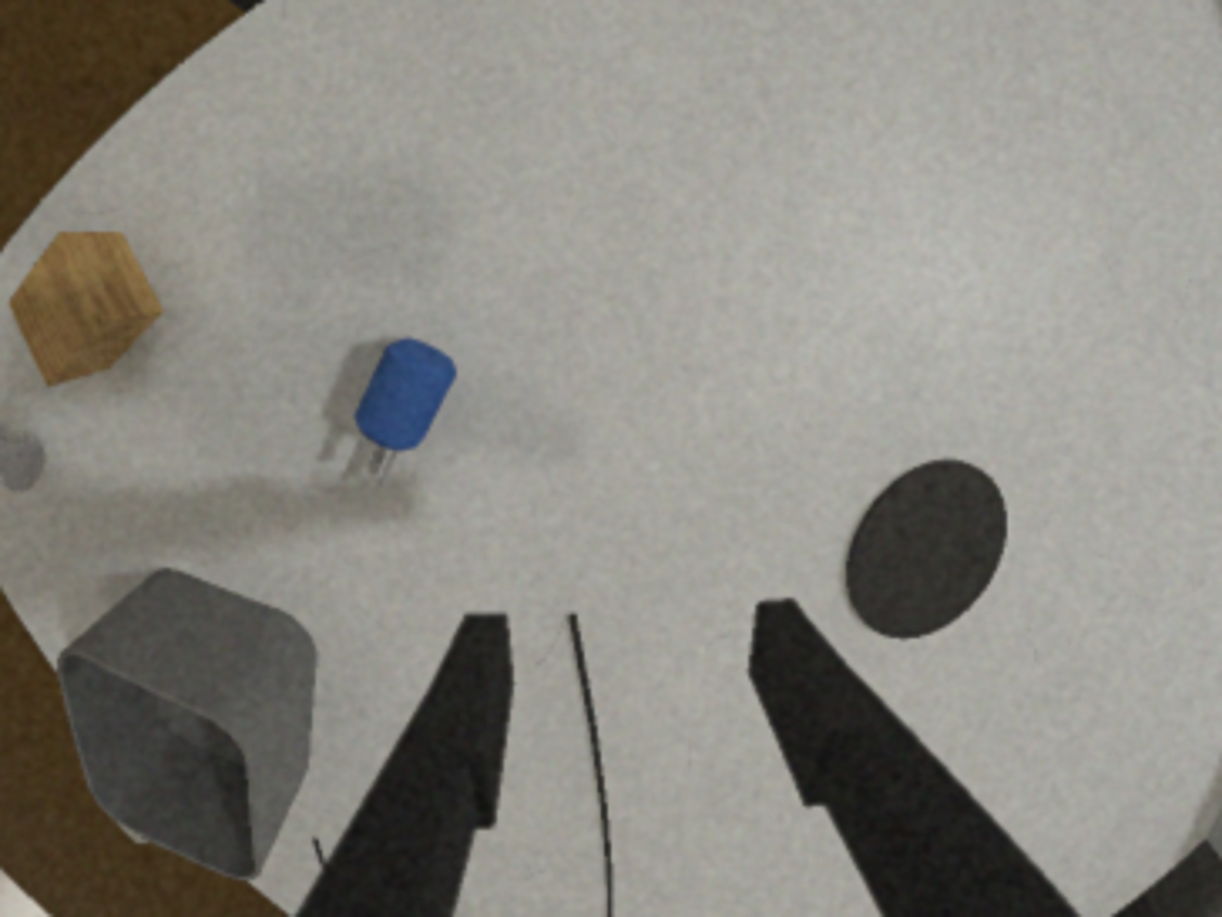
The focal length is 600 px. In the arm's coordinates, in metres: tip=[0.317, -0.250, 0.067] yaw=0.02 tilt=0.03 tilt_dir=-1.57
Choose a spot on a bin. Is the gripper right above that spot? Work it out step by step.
Bin: pixel (176, 750)
Where the gripper would land: (601, 457)
Gap right in the picture ≈ -0.245 m
Gap up in the picture ≈ -0.163 m
Picture right, in the arm's axes = (cos(yaw), sin(yaw)) = (cos(0.02), sin(0.02)) = (1.000, 0.020)
Picture up, in the arm's axes = (-sin(yaw), cos(yaw)) = (-0.020, 1.000)
Move = gap right × picture right + gap up × picture up = -0.245 × (1.000, 0.020) + (-0.163) × (-0.020, 1.000) = (-0.242, -0.168) m
Target = tip + move = (0.317, -0.250) + (-0.242, -0.168) = (0.075, -0.418) m
Length of the move = √((-0.242)² + (-0.168)²) = 0.295 m
Lined up (within 0.02 m)? 0.295 ≥ 0.02, so no
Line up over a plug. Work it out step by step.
Plug: pixel (401, 401)
Where the gripper would land: (601, 457)
Gap right in the picture ≈ -0.066 m
Gap up in the picture ≈ 0.032 m
Picture right, in the arm's axes = (cos(yaw), sin(yaw)) = (cos(0.02), sin(0.02)) = (1.000, 0.020)
Picture up, in the arm's axes = (-sin(yaw), cos(yaw)) = (-0.020, 1.000)
Move = gap right × picture right + gap up × picture up = -0.066 × (1.000, 0.020) + 0.032 × (-0.020, 1.000) = (-0.067, 0.031) m
Target = tip + move = (0.317, -0.250) + (-0.067, 0.031) = (0.250, -0.219) m
Length of the move = √((-0.067)² + 0.031²) = 0.074 m
Lined up already (within 0.02 m)? 0.074 ≥ 0.02, so no
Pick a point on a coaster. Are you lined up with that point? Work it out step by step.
Coaster: pixel (928, 549)
Where the gripper would land: (601, 457)
Gap right in the picture ≈ 0.148 m
Gap up in the picture ≈ -0.047 m
Picture right, in the arm's axes = (cos(yaw), sin(yaw)) = (cos(0.02), sin(0.02)) = (1.000, 0.020)
Picture up, in the arm's axes = (-sin(yaw), cos(yaw)) = (-0.020, 1.000)
Move = gap right × picture right + gap up × picture up = 0.148 × (1.000, 0.020) + (-0.047) × (-0.020, 1.000) = (0.149, -0.044) m
Target = tip + move = (0.317, -0.250) + (0.149, -0.044) = (0.466, -0.294) m
Length of the move = √(0.149² + (-0.044)²) = 0.155 m
Lined up (within 0.02 m)? 0.155 ≥ 0.02, so no
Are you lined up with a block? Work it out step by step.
Block: pixel (82, 303)
Where the gripper would land: (601, 457)
Gap right in the picture ≈ -0.189 m
Gap up in the picture ≈ 0.080 m
Picture right, in the arm's axes = (cos(yaw), sin(yaw)) = (cos(0.02), sin(0.02)) = (1.000, 0.020)
Picture up, in the arm's axes = (-sin(yaw), cos(yaw)) = (-0.020, 1.000)
Move = gap right × picture right + gap up × picture up = -0.189 × (1.000, 0.020) + 0.080 × (-0.020, 1.000) = (-0.191, 0.076) m
Target = tip + move = (0.317, -0.250) + (-0.191, 0.076) = (0.126, -0.174) m
Length of the move = √((-0.191)² + 0.076²) = 0.206 m
Lined up (within 0.02 m)? 0.206 ≥ 0.02, so no
